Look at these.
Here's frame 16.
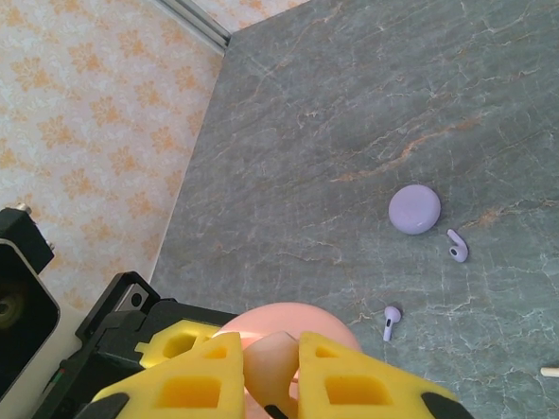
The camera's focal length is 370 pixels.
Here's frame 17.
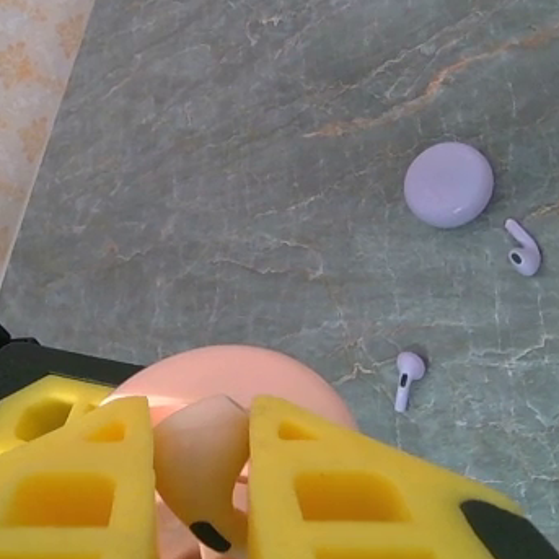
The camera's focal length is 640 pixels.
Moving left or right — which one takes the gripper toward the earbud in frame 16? right
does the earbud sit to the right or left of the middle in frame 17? right
